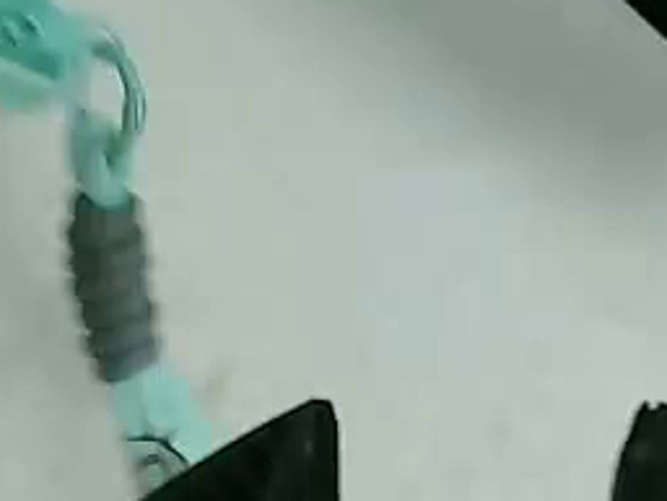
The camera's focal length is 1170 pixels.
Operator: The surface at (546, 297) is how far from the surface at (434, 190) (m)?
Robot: 0.055
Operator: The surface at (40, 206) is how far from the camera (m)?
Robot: 0.365
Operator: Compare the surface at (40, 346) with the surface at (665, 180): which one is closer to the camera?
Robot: surface at (40, 346)
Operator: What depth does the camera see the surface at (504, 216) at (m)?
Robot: 0.421
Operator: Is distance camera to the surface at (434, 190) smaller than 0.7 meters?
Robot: Yes.
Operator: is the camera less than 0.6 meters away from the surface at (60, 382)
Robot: Yes.
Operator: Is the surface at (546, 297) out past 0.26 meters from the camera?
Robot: Yes.
